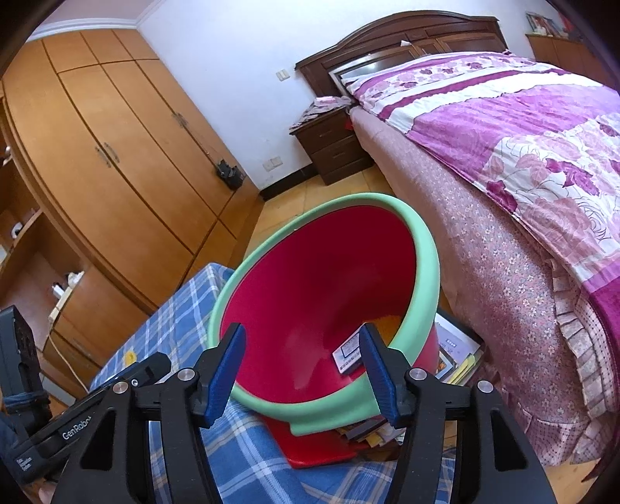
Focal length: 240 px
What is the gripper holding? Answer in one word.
Nothing
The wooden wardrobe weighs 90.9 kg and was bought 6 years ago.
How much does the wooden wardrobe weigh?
The wooden wardrobe weighs 90.9 kg.
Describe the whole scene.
This is a bedroom with a wooden wardrobe, a dark nightstand and a bed with pink, purple and white floral covers. In front is a round tub with a red inside and a green rim, with a small white box in it. Blue checked fabric lies beneath and beside the tub, and black gripper parts with blue tips show at the bottom.
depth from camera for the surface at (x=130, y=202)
~90 cm
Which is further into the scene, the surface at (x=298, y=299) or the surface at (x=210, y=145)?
The surface at (x=210, y=145)
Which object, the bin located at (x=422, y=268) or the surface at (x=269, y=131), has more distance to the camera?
The surface at (x=269, y=131)
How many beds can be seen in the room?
There is one bed.
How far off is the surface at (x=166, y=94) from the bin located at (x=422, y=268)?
~209 cm
